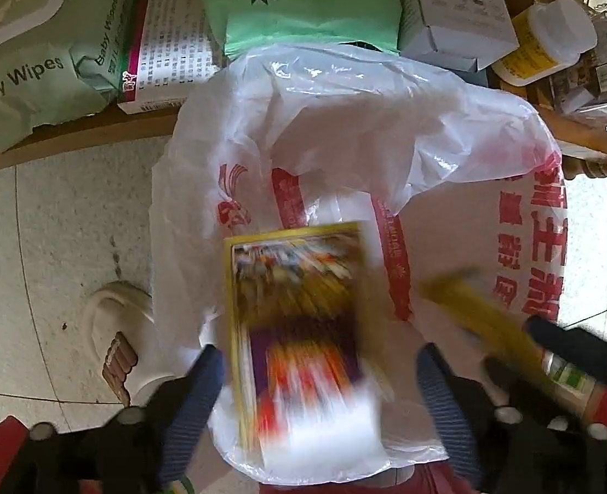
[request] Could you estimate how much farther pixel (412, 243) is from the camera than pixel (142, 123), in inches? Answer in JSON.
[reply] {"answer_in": 6.1}
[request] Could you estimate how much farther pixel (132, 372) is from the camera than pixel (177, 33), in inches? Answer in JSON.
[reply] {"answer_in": 4.8}
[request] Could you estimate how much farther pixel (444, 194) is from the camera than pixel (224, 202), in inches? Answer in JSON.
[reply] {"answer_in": 3.6}
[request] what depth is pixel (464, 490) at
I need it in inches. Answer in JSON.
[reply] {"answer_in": 11.4}
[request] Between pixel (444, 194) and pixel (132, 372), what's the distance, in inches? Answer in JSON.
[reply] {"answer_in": 13.1}
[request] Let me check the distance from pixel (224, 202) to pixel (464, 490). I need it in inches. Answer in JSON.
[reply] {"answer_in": 16.1}
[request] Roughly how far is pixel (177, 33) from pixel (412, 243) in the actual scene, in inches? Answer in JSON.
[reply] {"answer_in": 11.2}
